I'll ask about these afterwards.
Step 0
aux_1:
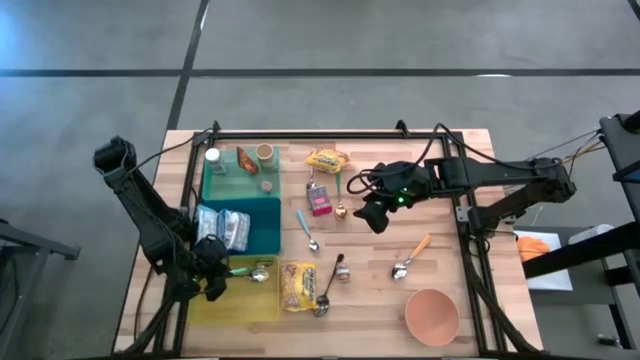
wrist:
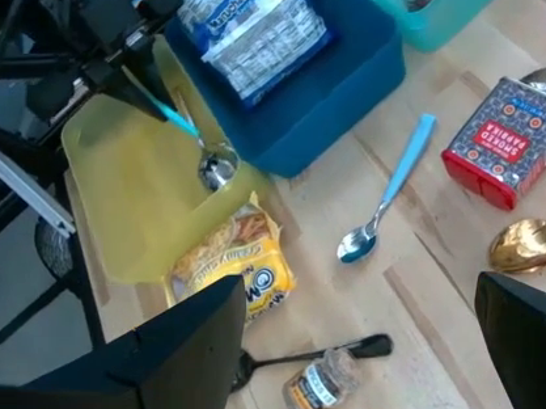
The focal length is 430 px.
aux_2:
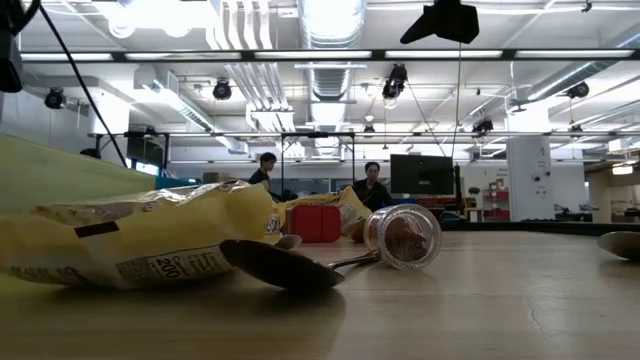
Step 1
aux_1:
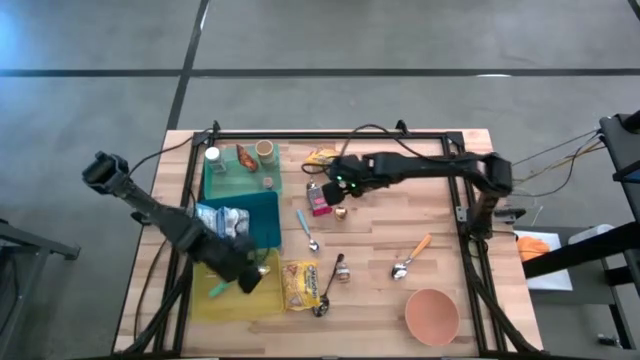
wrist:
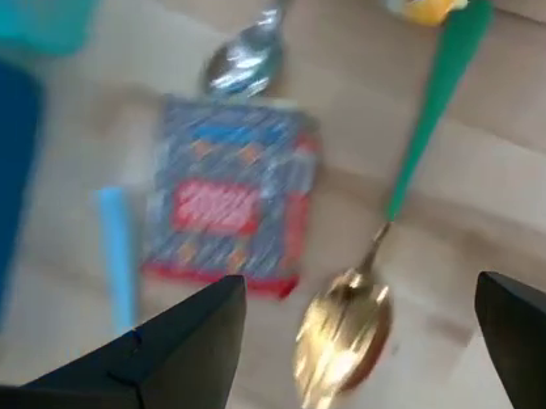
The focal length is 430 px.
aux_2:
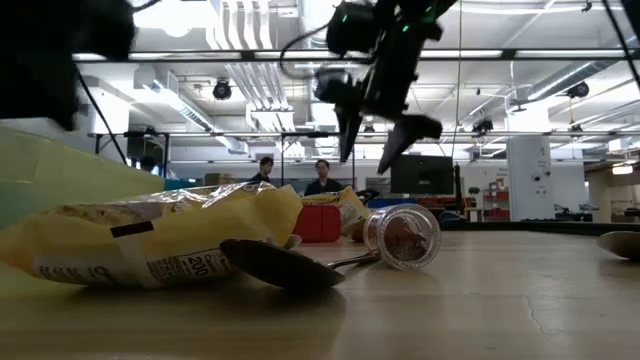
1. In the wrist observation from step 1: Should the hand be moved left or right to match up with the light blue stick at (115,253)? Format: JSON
{"answer": "left"}
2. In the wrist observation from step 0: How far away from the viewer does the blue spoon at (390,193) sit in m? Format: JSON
{"answer_m": 0.390}
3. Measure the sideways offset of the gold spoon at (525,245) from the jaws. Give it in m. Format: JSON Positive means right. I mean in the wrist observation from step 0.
{"right_m": 0.132}
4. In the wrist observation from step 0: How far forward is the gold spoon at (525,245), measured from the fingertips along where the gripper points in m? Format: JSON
{"answer_m": 0.189}
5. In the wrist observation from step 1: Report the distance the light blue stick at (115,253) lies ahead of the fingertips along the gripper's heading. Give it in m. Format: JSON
{"answer_m": 0.112}
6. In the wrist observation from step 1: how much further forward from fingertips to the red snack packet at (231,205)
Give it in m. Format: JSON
{"answer_m": 0.075}
